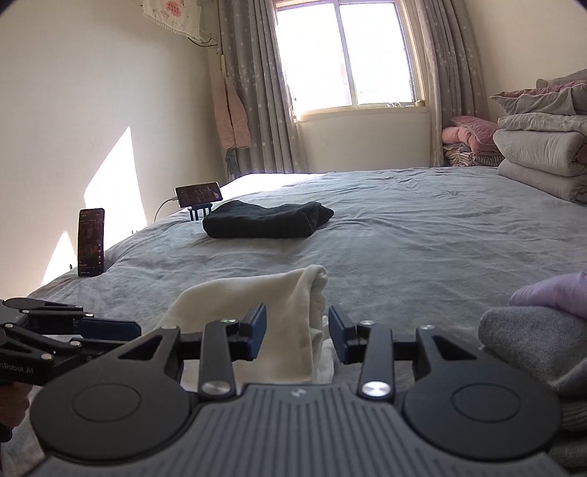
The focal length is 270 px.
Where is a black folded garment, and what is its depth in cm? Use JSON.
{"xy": [268, 220], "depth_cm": 57.1}
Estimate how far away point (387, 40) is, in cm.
205.8
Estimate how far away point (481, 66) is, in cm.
174.1
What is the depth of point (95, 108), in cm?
108.4
